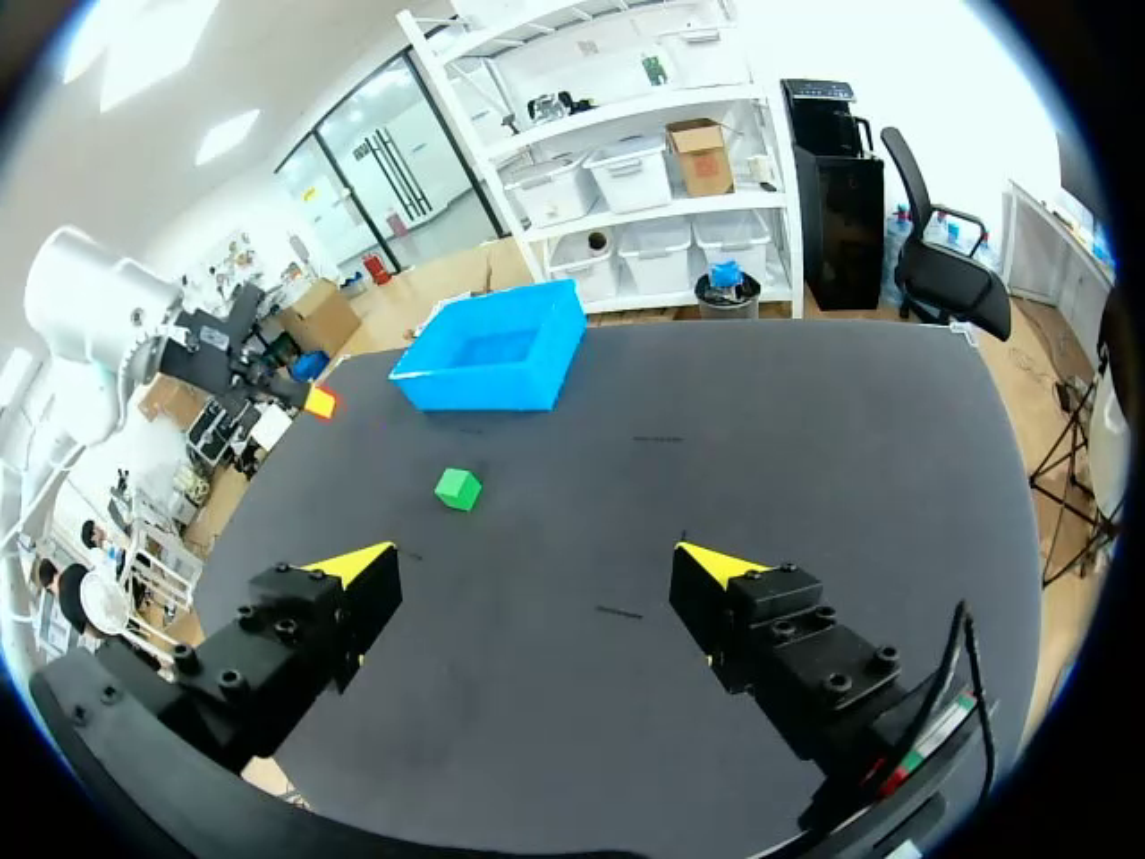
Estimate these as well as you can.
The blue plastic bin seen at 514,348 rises 7.2 cm from the table.
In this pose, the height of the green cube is 2.7 cm.
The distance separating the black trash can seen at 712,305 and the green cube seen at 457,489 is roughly 118.0 cm.
